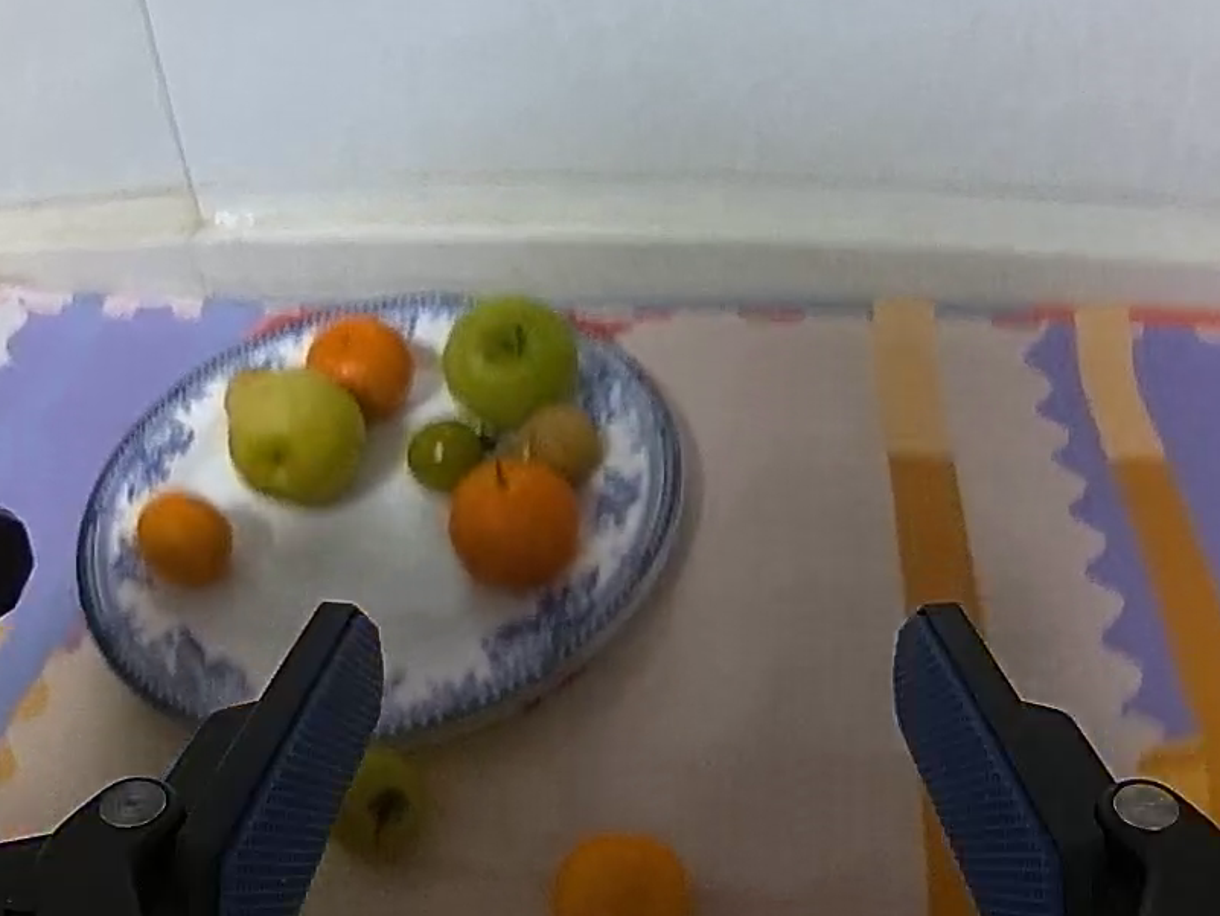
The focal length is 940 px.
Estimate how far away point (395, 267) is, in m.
0.398
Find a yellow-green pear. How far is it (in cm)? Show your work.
Pixel: (294, 435)
Opposite edges: (292, 368), (302, 506)
Apparent size = √((302 − 292)² + (506 − 368)²) = 138 px
True size ≈ 4.7 cm
Depth = focal length × true size / apparent size = 940 × 4.7 / 138 = 32.0 cm
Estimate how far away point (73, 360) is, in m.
0.396
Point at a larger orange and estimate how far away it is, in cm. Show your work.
Pixel: (515, 522)
Opposite edges: (514, 456), (514, 592)
Apparent size = 592 − 456 = 136 px
True size ≈ 4.1 cm
Depth = focal length × true size / apparent size = 940 × 4.1 / 136 = 28.3 cm
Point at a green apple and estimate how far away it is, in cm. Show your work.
Pixel: (512, 358)
Opposite edges: (448, 391), (570, 324)
Apparent size = √((570 − 448)² + (391 − 324)²) = 139 px
True size ≈ 4.9 cm
Depth = focal length × true size / apparent size = 940 × 4.9 / 139 = 33.1 cm
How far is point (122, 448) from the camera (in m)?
0.330
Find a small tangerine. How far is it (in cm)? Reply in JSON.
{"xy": [185, 537], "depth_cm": 27.9}
